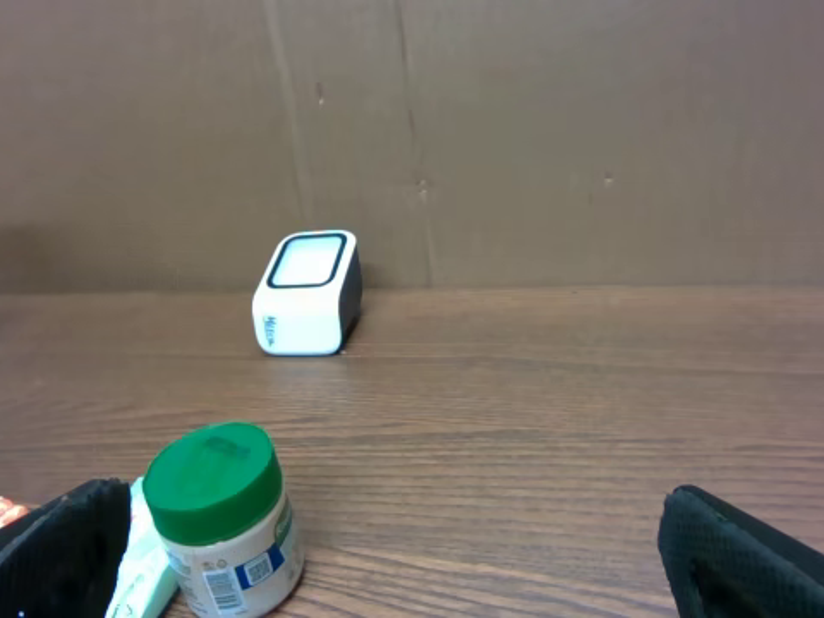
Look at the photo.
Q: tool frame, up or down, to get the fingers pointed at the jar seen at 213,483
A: down
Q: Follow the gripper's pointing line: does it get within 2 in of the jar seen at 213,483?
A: no
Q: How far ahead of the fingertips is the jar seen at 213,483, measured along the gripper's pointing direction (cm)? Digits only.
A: 13.5
